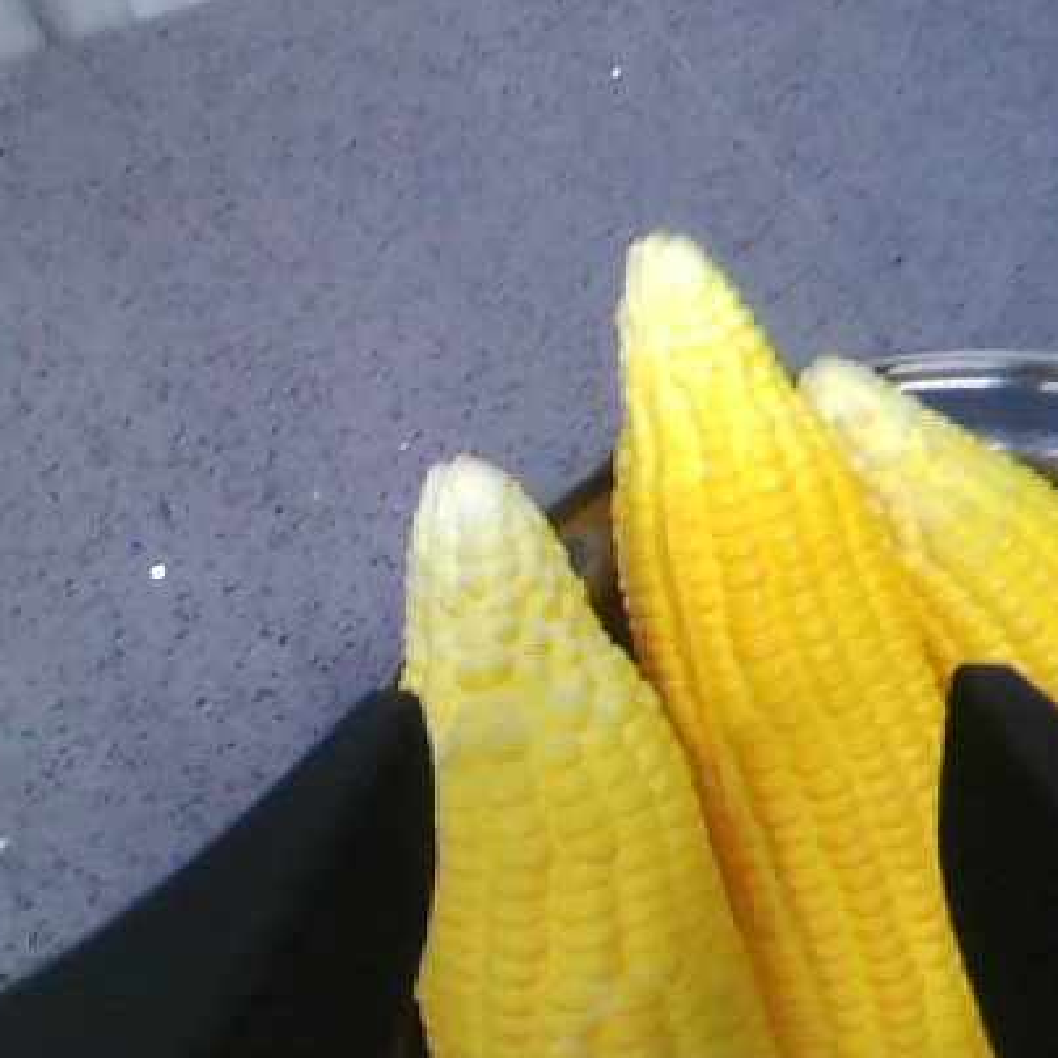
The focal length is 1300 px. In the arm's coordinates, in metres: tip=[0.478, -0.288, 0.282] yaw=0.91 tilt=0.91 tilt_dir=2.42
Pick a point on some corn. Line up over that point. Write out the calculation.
Corn: at (587, 988)
Going straight down, the gripper lands at: (641, 895)
Offset right in the picture ≈ -0.006 m
Offset up in the picture ≈ -0.010 m
Picture right, in the arm's axes = (cos(yaw), sin(yaw)) = (cos(0.91), sin(0.91)) = (0.614, 0.790)
Picture up, in the arm's axes = (-sin(yaw), cos(yaw)) = (-0.790, 0.614)
Move = offset right × picture right + offset up × picture up = -0.006 × (0.614, 0.790) + (-0.010) × (-0.790, 0.614) = (0.004, -0.011) m
Target = tip + move = (0.478, -0.288) + (0.004, -0.011) = (0.482, -0.299) m
Distance to move = √(0.004² + (-0.011)²) = 0.012 m
Already lined up (within 0.02 m)? 0.012 < 0.02, so yes
